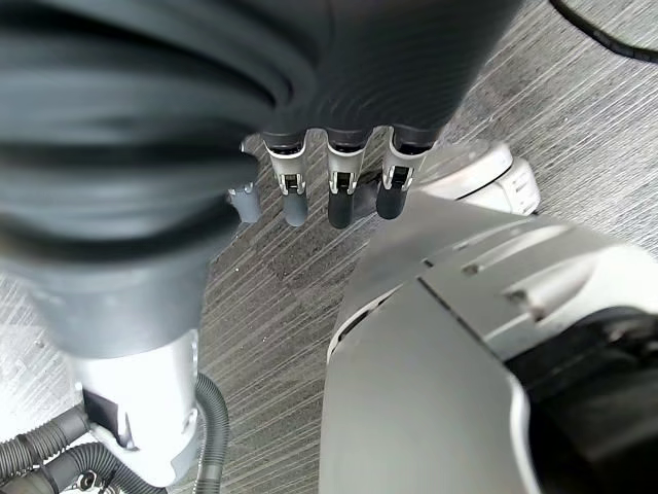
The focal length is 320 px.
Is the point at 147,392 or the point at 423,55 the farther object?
the point at 147,392

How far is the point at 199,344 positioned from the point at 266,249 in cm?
30.6

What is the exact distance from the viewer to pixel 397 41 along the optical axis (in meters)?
0.06

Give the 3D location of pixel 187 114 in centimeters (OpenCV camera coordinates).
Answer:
(-1.9, -2.3, 4.9)

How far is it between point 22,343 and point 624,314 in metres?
1.23

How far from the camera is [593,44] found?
1.356 ft

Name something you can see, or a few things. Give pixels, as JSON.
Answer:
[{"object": "floor", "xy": [277, 269]}]

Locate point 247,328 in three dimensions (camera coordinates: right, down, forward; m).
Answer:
(-0.146, 0.141, 0.715)

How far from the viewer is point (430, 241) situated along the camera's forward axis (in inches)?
8.72

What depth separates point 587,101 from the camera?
0.44 meters

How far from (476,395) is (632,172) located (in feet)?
1.81

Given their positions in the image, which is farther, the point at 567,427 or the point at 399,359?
the point at 399,359

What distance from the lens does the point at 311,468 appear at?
0.83 m

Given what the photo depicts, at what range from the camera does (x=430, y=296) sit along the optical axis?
0.16 m

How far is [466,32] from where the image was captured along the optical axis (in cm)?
6.2

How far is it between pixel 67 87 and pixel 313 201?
54.6 centimetres

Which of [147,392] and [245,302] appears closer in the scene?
[147,392]

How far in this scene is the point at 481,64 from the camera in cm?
7.6
